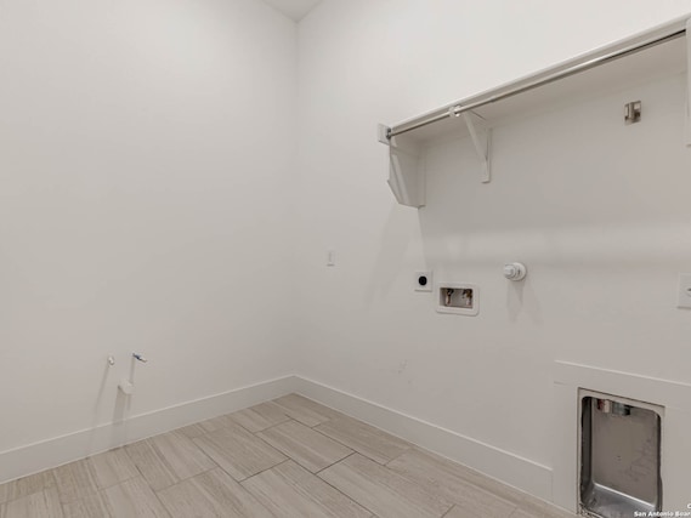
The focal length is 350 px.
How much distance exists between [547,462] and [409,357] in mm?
781

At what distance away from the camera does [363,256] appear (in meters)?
2.31

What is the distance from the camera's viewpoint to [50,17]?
178cm

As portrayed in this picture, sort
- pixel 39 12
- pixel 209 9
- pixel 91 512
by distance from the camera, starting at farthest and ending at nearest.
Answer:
pixel 209 9, pixel 39 12, pixel 91 512

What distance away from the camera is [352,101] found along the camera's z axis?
2382 millimetres

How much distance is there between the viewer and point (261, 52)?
2.63 metres

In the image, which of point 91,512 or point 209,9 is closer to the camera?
point 91,512

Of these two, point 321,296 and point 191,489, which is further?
point 321,296

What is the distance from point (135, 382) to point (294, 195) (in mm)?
1650

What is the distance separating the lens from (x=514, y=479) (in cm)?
158

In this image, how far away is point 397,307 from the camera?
2.09 meters

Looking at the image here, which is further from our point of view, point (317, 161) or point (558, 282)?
point (317, 161)

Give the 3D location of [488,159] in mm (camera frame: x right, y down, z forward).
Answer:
(691, -480, 1695)

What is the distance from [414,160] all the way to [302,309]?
4.71ft

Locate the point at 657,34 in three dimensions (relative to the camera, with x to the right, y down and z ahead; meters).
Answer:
(0.96, -0.69, 1.07)

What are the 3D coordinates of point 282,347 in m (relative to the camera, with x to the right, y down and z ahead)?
(-0.49, 0.69, 2.74)

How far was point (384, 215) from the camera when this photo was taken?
7.13 feet

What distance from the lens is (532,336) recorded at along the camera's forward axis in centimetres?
156

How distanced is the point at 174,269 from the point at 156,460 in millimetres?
1042

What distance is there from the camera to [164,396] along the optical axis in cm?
215

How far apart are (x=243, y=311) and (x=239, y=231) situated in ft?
1.87

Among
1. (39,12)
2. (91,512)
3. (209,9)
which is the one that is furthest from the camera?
(209,9)

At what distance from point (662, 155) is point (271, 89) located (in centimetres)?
241
